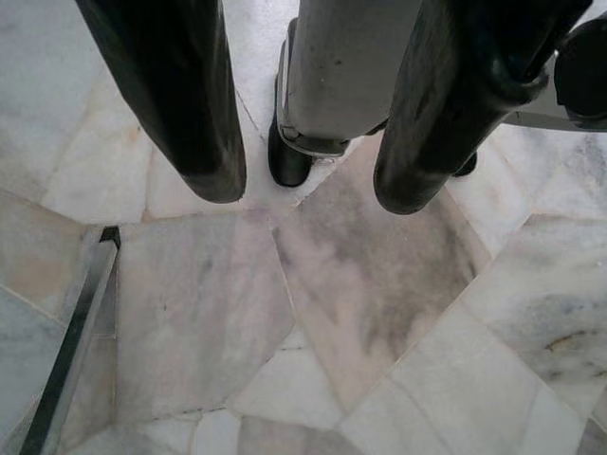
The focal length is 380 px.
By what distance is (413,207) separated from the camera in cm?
10.0

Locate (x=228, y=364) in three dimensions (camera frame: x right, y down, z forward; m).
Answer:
(-0.122, 0.211, 0.619)

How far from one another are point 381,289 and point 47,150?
0.576 meters

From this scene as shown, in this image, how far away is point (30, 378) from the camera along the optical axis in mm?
580

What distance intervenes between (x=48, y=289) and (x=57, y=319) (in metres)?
0.049

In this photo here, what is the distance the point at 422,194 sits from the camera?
0.304 ft

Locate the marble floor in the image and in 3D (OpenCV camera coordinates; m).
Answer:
(219, 314), at (-0.136, 0.129, 0.616)

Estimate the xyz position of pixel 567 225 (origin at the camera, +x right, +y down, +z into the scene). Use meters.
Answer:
(0.484, -0.018, 0.690)

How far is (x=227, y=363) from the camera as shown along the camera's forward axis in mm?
618

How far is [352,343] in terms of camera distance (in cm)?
64.3

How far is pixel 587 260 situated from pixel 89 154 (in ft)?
2.893

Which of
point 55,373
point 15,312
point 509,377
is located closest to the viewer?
point 55,373

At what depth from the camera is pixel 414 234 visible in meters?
0.655

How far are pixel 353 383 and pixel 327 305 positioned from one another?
0.461 ft

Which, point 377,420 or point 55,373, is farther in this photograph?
point 377,420

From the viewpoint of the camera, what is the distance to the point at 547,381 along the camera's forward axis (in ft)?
2.263

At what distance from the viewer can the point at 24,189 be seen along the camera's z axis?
0.578 meters

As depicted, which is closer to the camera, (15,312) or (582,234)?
(15,312)
